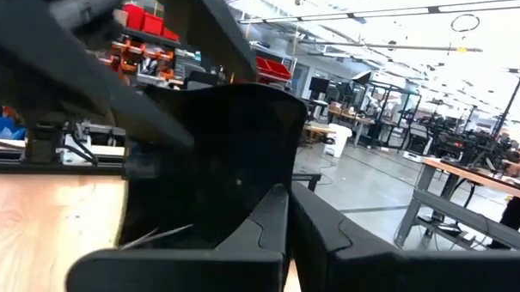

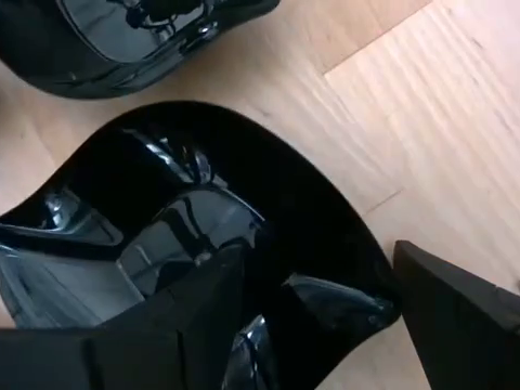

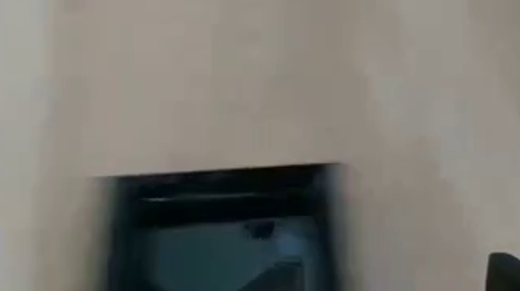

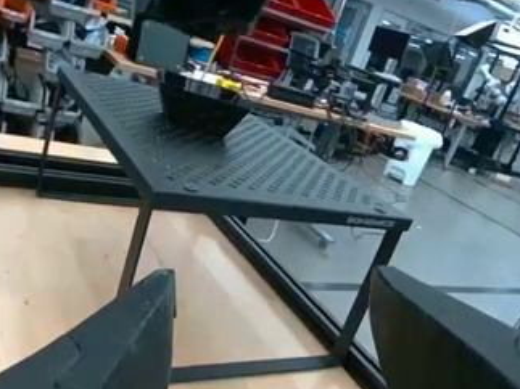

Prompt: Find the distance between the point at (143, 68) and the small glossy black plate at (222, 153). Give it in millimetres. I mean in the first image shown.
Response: 2131

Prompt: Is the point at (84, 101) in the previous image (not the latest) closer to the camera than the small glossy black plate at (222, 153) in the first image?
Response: no

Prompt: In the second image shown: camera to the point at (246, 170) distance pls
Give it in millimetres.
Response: 102

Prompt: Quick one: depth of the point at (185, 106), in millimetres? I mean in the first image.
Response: 129

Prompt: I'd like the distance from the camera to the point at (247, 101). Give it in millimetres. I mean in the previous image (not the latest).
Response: 176

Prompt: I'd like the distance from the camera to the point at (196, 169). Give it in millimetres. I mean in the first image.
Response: 130

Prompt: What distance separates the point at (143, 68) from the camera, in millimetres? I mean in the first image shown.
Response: 2004

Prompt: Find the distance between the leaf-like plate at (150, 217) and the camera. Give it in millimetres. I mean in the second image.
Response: 104

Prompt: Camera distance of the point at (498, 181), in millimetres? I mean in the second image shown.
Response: 106

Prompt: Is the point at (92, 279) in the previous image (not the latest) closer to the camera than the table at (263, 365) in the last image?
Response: yes

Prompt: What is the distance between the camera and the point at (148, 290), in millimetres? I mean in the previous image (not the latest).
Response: 135

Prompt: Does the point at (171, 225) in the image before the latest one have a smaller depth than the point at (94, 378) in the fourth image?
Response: no

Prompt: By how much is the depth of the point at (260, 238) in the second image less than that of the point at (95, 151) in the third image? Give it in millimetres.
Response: 69

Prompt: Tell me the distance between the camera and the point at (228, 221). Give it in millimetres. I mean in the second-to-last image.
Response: 143

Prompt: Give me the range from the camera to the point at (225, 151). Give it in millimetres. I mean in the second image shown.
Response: 103

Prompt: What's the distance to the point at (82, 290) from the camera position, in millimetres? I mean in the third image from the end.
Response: 103

